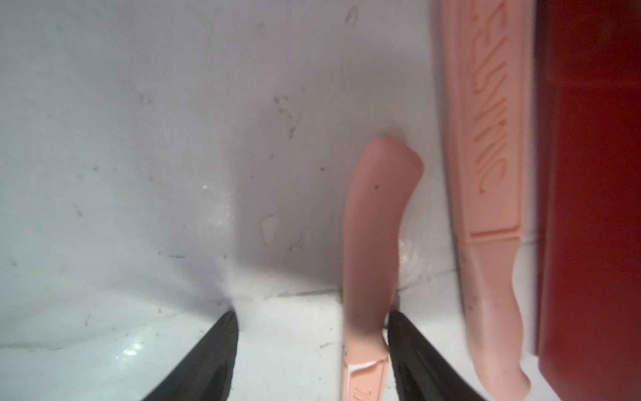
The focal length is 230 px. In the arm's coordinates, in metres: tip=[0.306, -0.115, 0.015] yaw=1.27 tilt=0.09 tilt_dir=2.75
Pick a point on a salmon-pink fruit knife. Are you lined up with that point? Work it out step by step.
Salmon-pink fruit knife: pixel (377, 263)
Spot straight below the gripper: (316, 322)
Error right in the image ≈ 0.021 m
Error up in the image ≈ 0.033 m
Image right, in the arm's axes = (cos(yaw), sin(yaw)) = (cos(1.27), sin(1.27)) = (0.296, 0.955)
Image up, in the arm's axes = (-sin(yaw), cos(yaw)) = (-0.955, 0.296)
Move = error right × image right + error up × image up = 0.021 × (0.296, 0.955) + 0.033 × (-0.955, 0.296) = (-0.025, 0.030) m
Target = tip + move = (0.306, -0.115) + (-0.025, 0.030) = (0.281, -0.085) m
Length of the move = √((-0.025)² + 0.030²) = 0.039 m
Lined up (within 0.02 m)? 0.039 ≥ 0.02, so no
